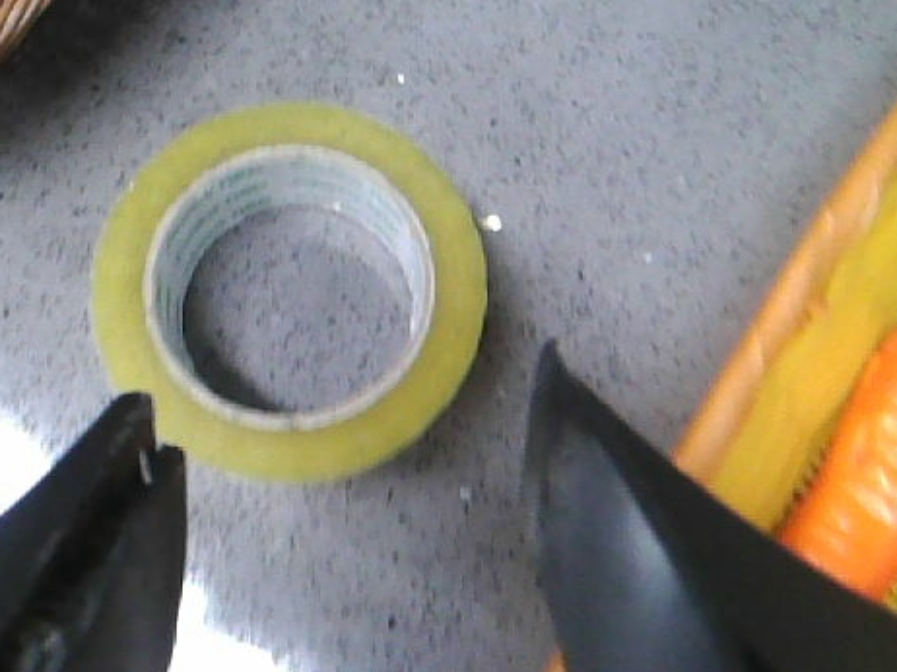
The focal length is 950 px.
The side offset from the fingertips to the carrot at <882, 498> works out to 0.143 m to the right.
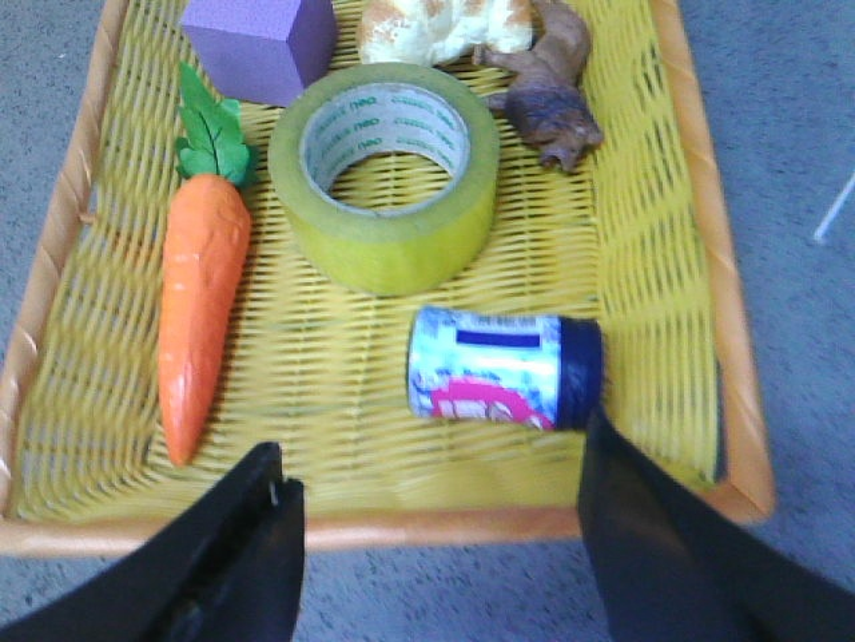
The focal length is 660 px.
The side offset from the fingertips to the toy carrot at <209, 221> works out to 0.110 m to the left.
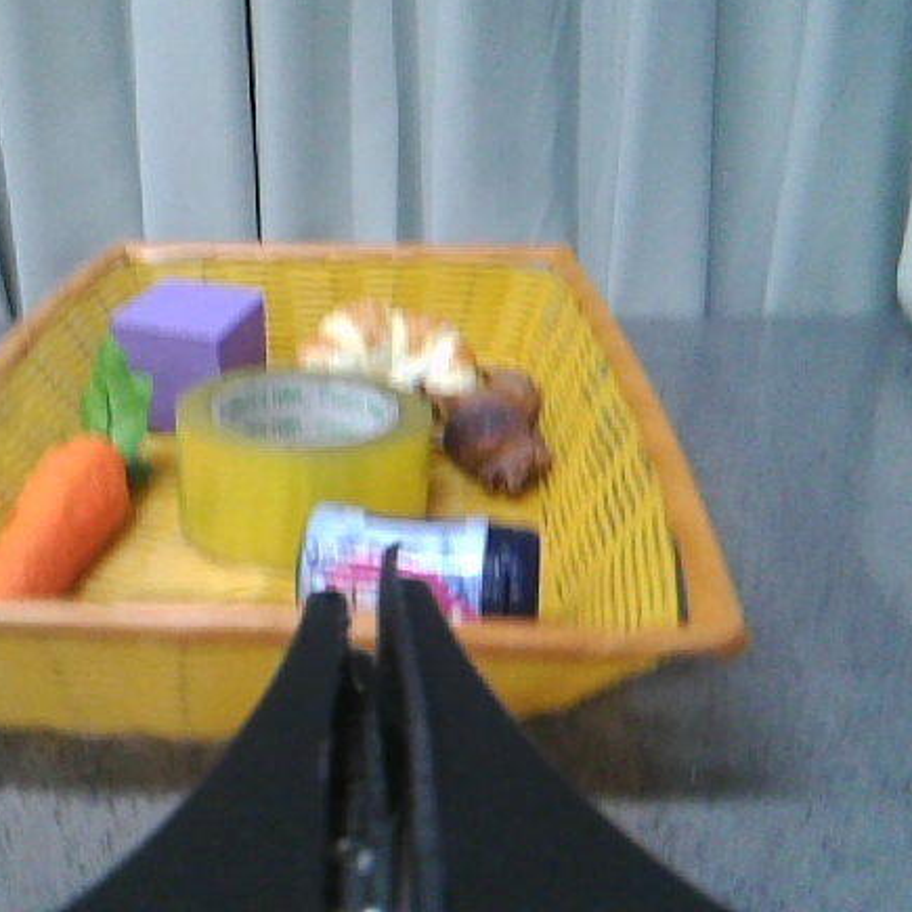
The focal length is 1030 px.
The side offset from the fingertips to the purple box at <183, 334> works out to 0.089 m to the left.
